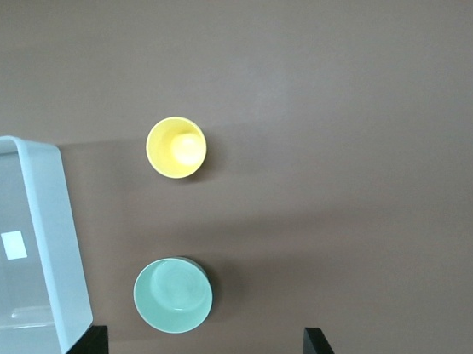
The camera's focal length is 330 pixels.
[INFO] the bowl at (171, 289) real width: 12.0 cm.
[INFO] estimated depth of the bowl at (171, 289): 53.6 cm.
